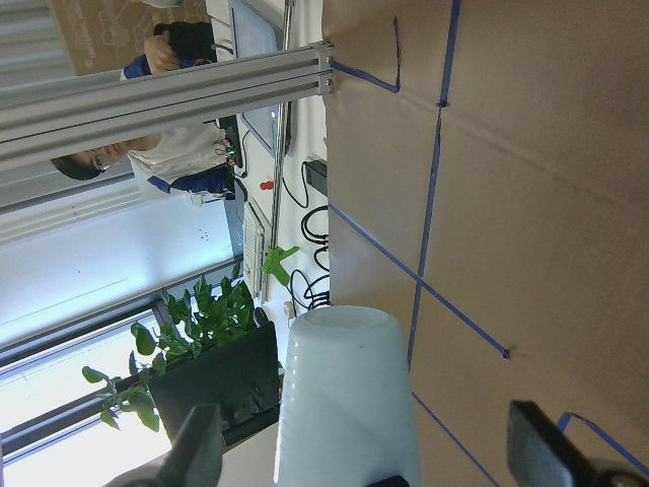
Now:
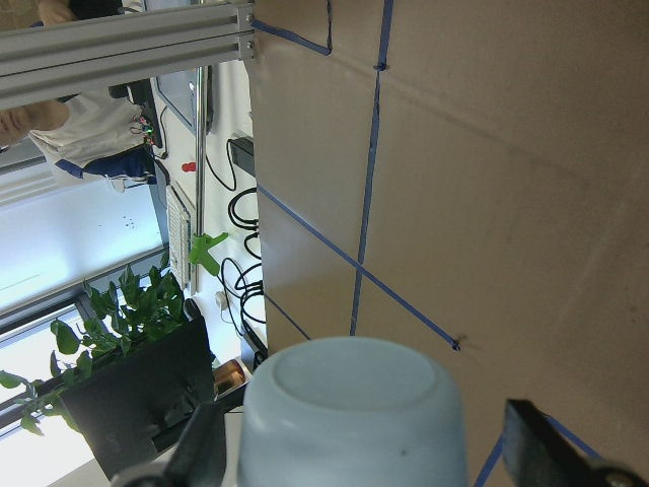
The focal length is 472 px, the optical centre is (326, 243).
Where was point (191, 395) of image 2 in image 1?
[258, 395]
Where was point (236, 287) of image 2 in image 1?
[305, 296]
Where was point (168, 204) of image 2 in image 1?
[245, 219]
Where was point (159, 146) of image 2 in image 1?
[240, 166]
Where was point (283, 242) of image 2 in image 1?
[350, 256]
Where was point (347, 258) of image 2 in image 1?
[408, 271]
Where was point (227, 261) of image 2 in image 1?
[296, 272]
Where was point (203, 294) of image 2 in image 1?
[272, 304]
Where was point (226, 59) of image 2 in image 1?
[307, 95]
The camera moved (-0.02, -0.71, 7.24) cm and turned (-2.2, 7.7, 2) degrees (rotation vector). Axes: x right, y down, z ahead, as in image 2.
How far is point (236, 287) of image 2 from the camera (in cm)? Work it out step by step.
In image 1: (305, 296)
Lens distortion: small
With the camera's turn undone = (305, 296) rotated by (2.2, -7.7, -2) degrees = (242, 280)
Parallax in y = 280 - 287 = -7 px, too small to triangulate
Depth by eye ~ 93.3 cm
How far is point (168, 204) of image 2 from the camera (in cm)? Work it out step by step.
In image 1: (245, 219)
Lens distortion: small
With the camera's turn undone = (245, 219) rotated by (2.2, -7.7, -2) degrees = (176, 204)
Parallax in x = 176 - 168 = 8 px, too small to triangulate
Depth by eye ~ 131.3 cm
